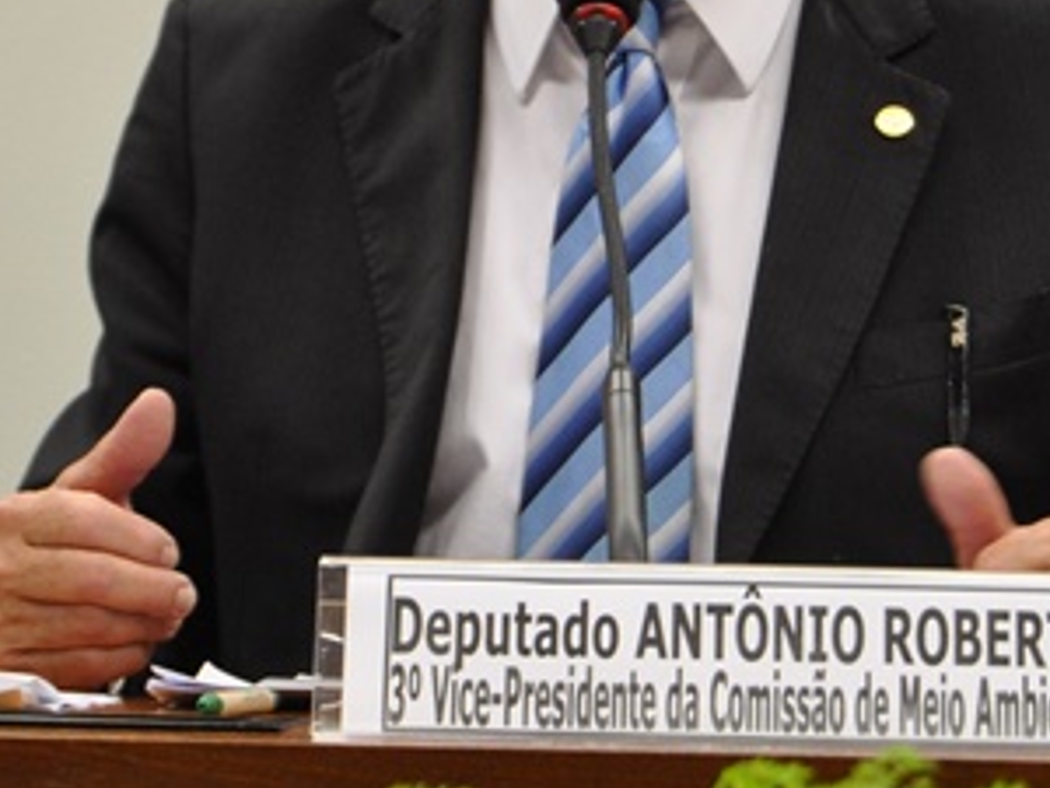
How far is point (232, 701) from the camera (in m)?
3.025
